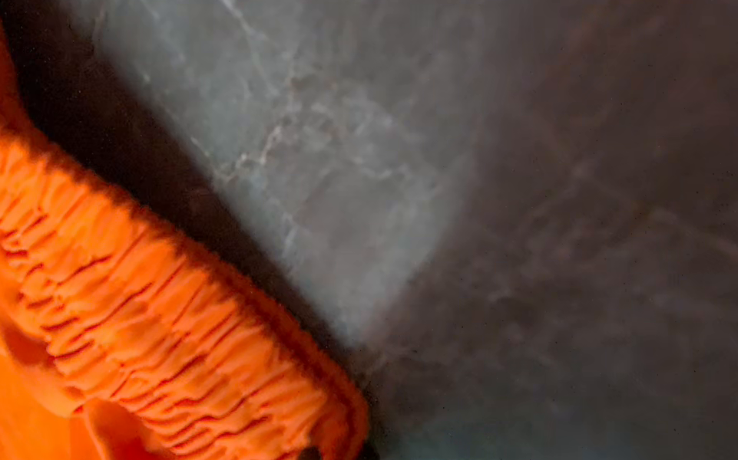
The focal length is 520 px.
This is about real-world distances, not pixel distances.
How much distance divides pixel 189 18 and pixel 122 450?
88mm

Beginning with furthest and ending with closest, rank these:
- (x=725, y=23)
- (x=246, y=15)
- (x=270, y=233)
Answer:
(x=270, y=233)
(x=246, y=15)
(x=725, y=23)

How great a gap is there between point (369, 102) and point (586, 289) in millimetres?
33

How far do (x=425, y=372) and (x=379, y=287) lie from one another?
0.015 metres

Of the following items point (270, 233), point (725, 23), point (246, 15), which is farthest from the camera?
point (270, 233)

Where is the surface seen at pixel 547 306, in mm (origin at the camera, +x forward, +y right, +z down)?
(67, 22, 8)

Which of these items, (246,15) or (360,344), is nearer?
(246,15)

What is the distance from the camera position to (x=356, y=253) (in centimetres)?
7.9

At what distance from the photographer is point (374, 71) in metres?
0.062

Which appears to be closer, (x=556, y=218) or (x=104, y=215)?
(x=556, y=218)

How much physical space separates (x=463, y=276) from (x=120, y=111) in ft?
0.221

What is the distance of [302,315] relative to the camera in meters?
0.094

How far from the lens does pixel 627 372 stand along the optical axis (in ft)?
0.217

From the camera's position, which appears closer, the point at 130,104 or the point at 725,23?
the point at 725,23

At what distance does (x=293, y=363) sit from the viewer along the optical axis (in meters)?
0.089

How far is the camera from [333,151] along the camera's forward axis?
0.234 feet

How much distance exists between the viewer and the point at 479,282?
70mm

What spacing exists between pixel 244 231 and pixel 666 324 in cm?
6.3

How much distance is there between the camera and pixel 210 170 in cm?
8.7

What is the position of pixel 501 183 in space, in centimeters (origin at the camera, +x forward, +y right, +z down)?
(6.1, 1.5, -0.5)

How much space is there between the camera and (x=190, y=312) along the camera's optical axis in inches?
3.51

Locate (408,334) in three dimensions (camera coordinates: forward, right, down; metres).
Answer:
(0.082, 0.006, 0.015)

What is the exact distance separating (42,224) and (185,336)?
32 millimetres
